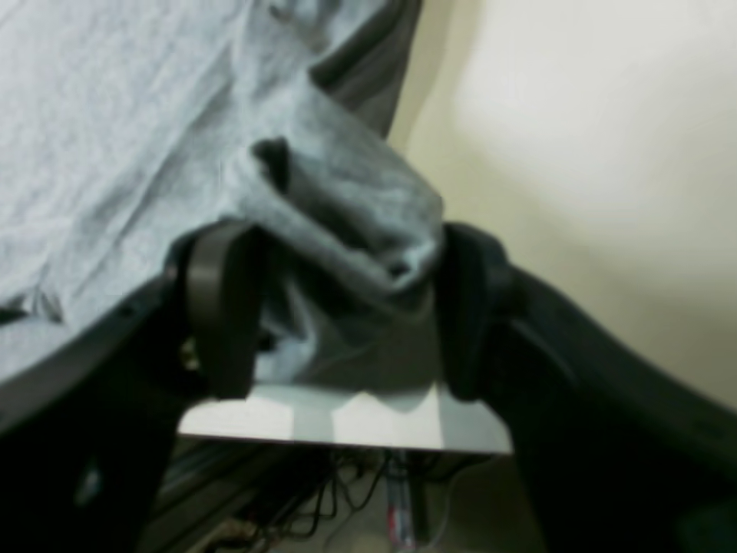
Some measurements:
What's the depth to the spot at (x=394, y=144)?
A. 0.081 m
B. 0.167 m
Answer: B
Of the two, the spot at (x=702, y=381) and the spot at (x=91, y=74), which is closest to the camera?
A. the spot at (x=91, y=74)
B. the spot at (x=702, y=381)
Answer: B
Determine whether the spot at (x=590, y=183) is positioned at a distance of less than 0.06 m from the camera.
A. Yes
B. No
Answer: B
